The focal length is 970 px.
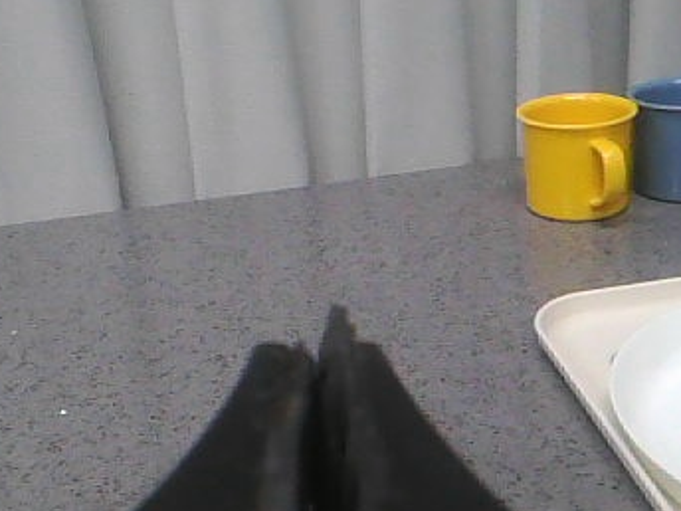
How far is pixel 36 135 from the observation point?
71.4 cm

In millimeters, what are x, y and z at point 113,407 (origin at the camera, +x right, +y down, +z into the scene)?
(-113, 75, 489)

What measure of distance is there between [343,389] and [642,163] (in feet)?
2.005

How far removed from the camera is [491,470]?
1.366ft

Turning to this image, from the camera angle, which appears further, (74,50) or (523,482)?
(74,50)

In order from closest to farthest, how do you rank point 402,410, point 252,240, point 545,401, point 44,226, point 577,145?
point 402,410, point 545,401, point 577,145, point 252,240, point 44,226

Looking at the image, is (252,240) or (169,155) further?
(169,155)

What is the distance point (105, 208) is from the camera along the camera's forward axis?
74.6cm

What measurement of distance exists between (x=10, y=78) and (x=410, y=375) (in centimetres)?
39.0

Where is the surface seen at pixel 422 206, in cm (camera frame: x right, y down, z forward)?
(6.0, -3.5, 70.7)

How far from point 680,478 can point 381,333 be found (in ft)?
0.644

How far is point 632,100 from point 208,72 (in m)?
0.306

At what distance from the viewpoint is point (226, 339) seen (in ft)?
1.785

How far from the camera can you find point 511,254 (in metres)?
0.616

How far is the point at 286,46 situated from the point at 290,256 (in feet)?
0.587

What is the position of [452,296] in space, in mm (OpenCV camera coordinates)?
(65, 23, 569)

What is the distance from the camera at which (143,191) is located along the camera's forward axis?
2.500ft

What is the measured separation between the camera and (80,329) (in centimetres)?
57.0

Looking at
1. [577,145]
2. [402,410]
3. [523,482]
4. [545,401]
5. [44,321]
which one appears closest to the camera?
[402,410]

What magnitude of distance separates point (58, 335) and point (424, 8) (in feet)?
1.194

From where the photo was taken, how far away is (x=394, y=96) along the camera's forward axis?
75.0cm

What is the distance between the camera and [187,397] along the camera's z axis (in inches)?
19.31

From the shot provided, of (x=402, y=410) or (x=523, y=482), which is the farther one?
(x=523, y=482)
